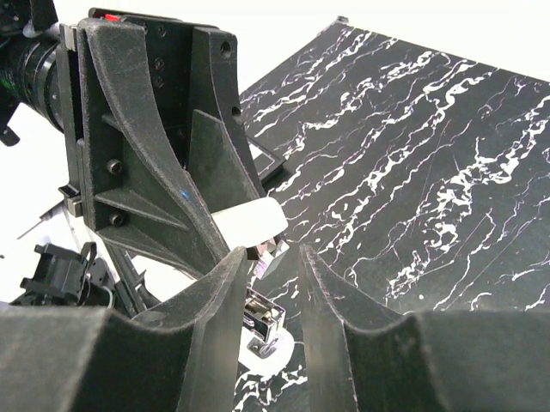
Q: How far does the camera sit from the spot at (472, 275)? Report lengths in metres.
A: roughly 0.401 metres
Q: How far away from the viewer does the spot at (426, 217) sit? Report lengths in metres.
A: roughly 0.460 metres
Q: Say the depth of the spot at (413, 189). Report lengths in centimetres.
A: roughly 49.2 centimetres
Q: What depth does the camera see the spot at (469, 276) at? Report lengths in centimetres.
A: roughly 40.1 centimetres
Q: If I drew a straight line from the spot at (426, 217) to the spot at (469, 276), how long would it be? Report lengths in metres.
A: roughly 0.095 metres
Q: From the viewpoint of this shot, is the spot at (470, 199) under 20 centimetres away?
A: no
